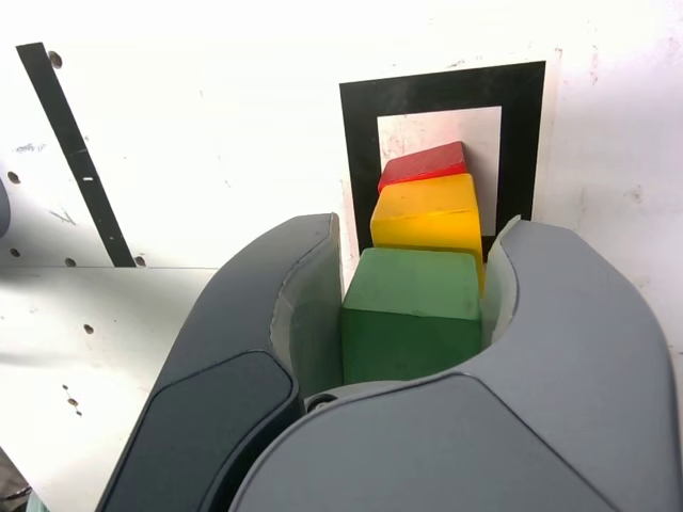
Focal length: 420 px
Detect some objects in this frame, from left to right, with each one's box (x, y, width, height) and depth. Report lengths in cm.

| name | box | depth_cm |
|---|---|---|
| yellow block | [370, 174, 113, 118] | 15.2 |
| red block | [378, 142, 89, 50] | 19.4 |

